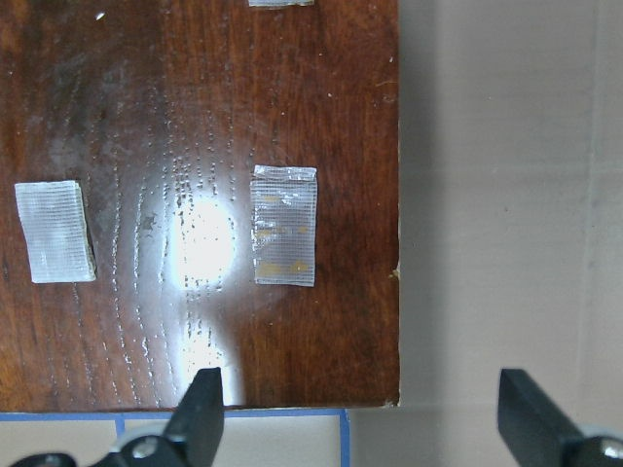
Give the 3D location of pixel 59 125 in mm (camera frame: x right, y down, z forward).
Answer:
(-127, -53, 222)

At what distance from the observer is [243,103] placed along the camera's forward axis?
218mm

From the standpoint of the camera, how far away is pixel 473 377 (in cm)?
45.9

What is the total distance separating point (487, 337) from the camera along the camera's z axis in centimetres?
45.0

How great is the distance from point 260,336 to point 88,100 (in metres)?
0.14

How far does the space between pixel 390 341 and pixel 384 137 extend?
105 millimetres

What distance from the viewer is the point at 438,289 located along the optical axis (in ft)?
1.45

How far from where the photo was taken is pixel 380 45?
212 millimetres

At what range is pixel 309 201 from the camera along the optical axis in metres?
0.22

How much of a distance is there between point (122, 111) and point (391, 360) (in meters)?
0.18

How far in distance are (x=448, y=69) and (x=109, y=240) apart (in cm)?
31.3

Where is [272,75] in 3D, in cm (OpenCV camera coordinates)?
(-2.3, -7.5, 21.6)

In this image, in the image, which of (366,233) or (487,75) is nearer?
(366,233)

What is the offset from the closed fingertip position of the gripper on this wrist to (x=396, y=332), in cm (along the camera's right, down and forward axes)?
(2.9, 1.3, 7.7)

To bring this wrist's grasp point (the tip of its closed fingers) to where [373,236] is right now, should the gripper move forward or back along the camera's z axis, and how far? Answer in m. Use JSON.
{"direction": "forward", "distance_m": 0.068}

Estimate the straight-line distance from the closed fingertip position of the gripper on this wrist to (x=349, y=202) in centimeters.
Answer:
8.4

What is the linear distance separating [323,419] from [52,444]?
0.29m

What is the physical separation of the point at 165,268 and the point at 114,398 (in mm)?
80

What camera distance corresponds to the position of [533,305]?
44.4 centimetres

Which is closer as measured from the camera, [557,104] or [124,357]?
[124,357]

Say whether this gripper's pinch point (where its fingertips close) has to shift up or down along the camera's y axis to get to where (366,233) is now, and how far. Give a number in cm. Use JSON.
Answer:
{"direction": "up", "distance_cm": 3.8}

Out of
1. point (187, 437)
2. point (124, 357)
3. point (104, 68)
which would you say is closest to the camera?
point (187, 437)

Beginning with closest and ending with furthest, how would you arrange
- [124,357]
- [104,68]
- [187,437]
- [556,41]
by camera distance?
1. [187,437]
2. [104,68]
3. [124,357]
4. [556,41]

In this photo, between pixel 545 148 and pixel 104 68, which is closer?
pixel 104 68

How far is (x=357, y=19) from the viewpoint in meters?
0.21

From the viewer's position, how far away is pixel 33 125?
22.2 centimetres

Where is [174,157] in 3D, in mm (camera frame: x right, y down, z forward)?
(-71, -37, 223)
